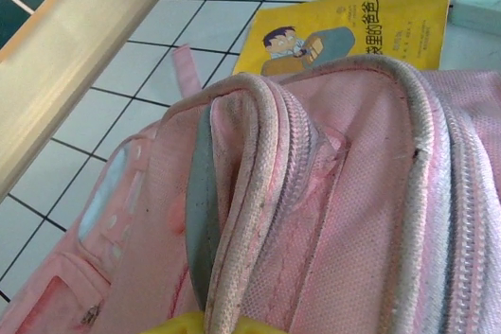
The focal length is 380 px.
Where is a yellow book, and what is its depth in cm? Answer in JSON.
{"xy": [399, 24], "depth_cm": 37.8}
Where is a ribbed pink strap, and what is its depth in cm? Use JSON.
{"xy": [188, 80], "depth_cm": 49.1}
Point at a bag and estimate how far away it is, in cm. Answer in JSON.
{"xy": [325, 203], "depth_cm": 10.2}
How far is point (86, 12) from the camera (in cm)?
56.6
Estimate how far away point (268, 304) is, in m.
0.094
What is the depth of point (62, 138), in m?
0.539
